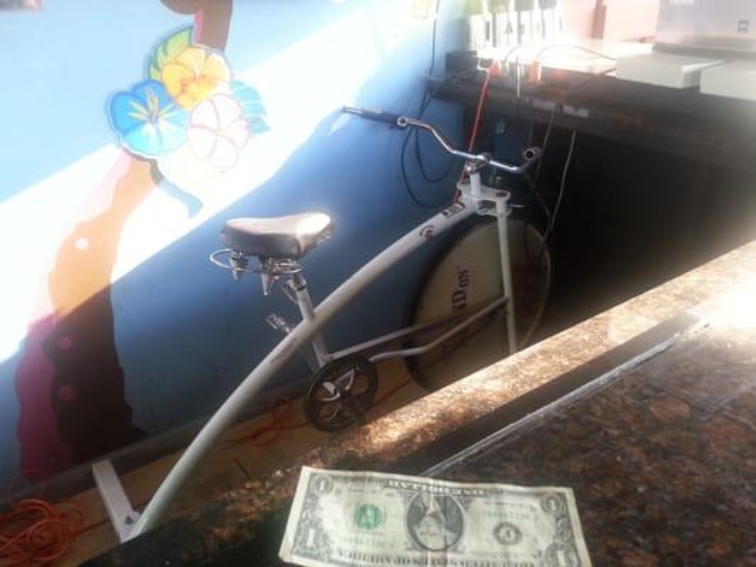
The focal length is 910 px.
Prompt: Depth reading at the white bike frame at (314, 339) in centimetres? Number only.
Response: 225

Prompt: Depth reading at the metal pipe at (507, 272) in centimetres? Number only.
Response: 250

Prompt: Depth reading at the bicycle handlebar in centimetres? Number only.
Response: 224

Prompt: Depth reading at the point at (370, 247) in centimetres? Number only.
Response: 263

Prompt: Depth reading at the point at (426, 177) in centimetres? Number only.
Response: 268

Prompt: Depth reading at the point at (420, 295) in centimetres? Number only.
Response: 254

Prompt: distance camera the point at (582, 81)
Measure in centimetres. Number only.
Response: 221

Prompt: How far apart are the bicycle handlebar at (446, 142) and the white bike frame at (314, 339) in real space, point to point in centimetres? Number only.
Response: 58

